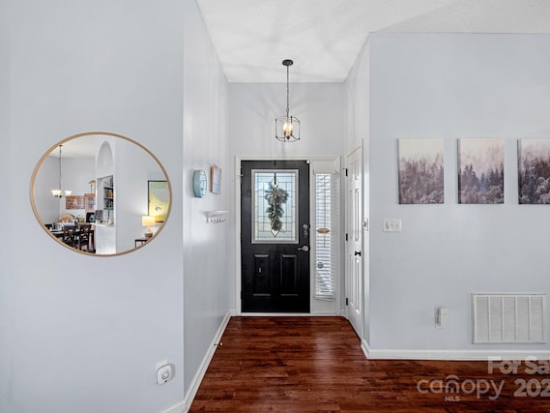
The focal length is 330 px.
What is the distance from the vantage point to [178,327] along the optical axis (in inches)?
80.5

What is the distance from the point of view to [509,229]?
9.43ft

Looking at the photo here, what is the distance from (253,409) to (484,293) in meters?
2.15

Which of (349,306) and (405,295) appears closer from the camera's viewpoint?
(405,295)

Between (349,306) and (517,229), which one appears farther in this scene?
(349,306)

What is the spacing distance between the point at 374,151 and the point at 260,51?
4.96 feet

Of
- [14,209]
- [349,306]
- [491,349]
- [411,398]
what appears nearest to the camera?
[14,209]

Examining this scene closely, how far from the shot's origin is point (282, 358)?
114 inches

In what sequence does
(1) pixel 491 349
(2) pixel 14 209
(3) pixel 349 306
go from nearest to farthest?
(2) pixel 14 209 → (1) pixel 491 349 → (3) pixel 349 306

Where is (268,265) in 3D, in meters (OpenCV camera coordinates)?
(-0.08, 0.73, 4.11)

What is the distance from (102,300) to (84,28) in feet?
5.17

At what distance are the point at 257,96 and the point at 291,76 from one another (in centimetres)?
47

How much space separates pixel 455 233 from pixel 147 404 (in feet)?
8.76

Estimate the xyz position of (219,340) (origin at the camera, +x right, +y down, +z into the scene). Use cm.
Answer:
(-54, 132, 329)

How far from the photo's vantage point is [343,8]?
8.45ft

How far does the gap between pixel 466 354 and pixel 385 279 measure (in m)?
0.94

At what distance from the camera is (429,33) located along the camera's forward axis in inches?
114

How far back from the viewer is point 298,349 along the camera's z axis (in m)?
3.08

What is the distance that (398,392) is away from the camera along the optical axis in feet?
7.81

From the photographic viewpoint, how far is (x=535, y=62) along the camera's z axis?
113 inches

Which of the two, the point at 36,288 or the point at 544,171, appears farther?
the point at 544,171

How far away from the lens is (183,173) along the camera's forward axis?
209 cm

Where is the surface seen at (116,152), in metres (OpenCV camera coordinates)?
(-0.91, -0.31, 1.93)
